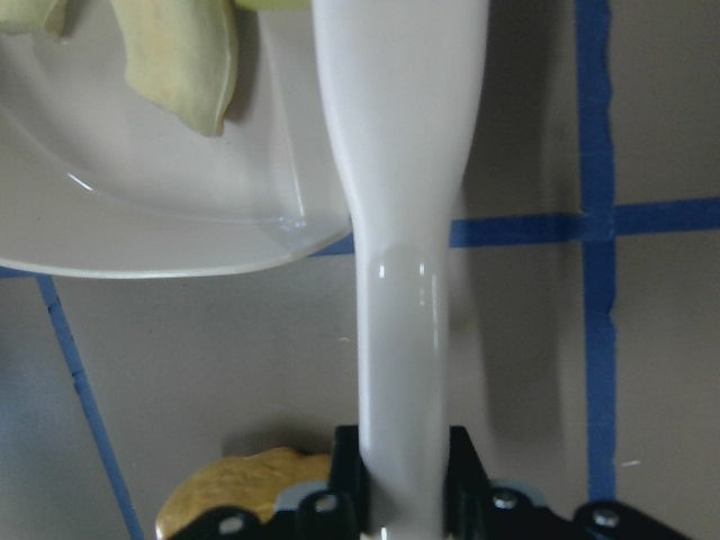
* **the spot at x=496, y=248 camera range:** 7.0 inches
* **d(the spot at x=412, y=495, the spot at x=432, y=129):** 3.3 inches
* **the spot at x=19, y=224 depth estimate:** 7.7 inches
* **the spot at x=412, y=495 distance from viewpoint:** 4.8 inches
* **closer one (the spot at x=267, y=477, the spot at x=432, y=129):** the spot at x=432, y=129
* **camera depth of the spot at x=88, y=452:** 11.1 inches
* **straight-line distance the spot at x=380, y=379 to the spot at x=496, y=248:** 3.3 inches
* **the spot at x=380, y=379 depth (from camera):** 4.5 inches
